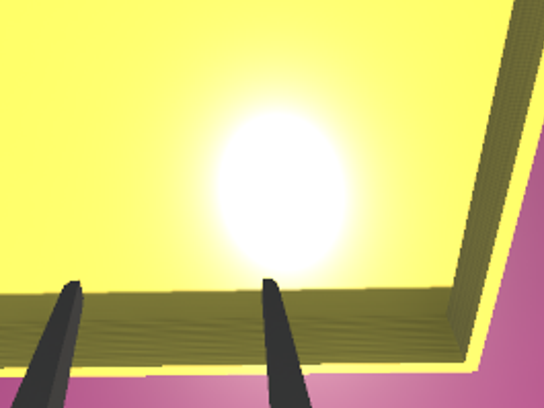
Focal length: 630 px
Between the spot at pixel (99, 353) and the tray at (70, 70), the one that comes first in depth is the tray at (70, 70).
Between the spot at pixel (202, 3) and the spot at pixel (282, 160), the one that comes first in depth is the spot at pixel (202, 3).
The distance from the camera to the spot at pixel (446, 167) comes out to 21.5cm.
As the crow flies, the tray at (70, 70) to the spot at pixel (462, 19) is 11.7cm.
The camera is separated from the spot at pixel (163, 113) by 19.5cm.
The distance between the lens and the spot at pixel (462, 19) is 18.2cm.
